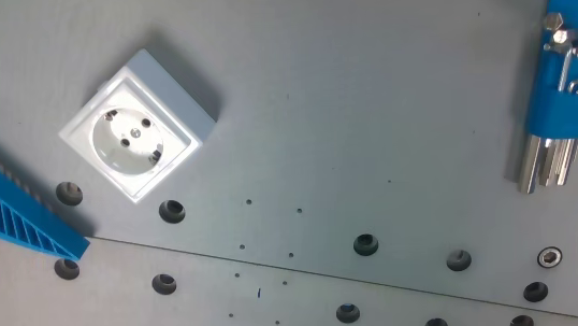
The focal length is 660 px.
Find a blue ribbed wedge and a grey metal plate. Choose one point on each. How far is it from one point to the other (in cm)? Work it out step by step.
Blue ribbed wedge: pixel (23, 217), depth ≈ 42.4 cm
Grey metal plate: pixel (388, 124), depth ≈ 43.2 cm
Offset across the image ≈ 24.1 cm
Depth offset = 43.2 - 42.4 = 0.8 cm
Distance = √(offset across the image² + depth offset²) = √(24.1² + 0.8²) = 24.1 cm
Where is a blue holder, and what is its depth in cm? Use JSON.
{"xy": [569, 60], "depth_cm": 39.4}
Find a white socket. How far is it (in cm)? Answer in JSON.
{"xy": [138, 137], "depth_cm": 40.1}
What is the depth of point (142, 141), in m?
0.403
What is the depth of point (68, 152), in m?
0.440
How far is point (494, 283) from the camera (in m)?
0.487
